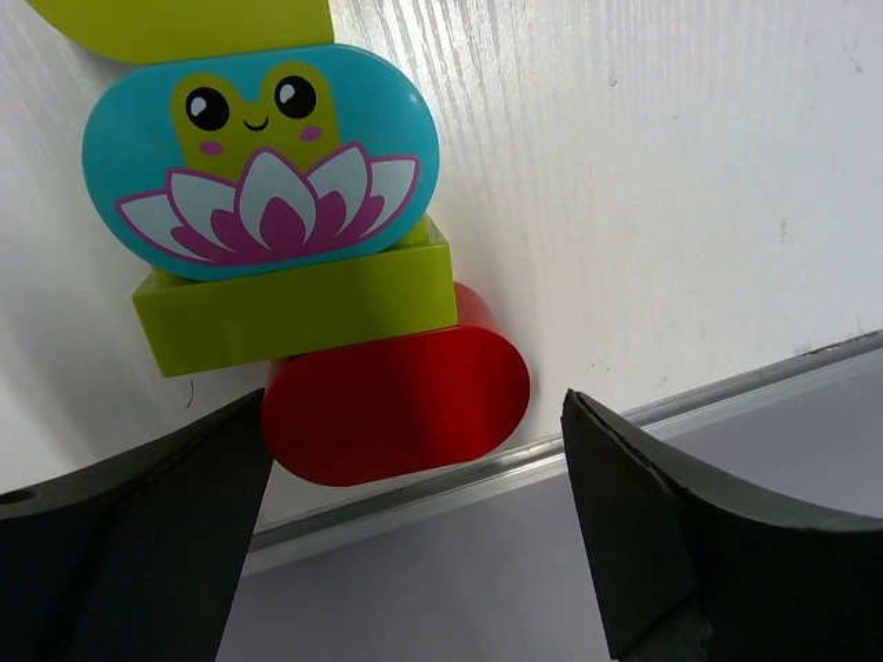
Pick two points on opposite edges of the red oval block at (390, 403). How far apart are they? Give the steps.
True size: about 6.2 cm
Endpoints: (273, 454), (517, 350)
Size in pixels = sqrt((517 - 273)^2 + (454 - 350)^2) = 265 px
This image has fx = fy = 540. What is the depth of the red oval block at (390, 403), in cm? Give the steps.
Depth = focal length * true size / size in pixels = 540 * 6.2 / 265 = 12.6 cm
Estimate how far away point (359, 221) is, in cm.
10.6
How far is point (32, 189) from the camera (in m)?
0.122
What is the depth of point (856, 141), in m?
0.155
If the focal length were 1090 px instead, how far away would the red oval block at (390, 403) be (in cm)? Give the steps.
Depth = focal length * true size / size in pixels = 1090 * 6.2 / 265 = 25.5 cm
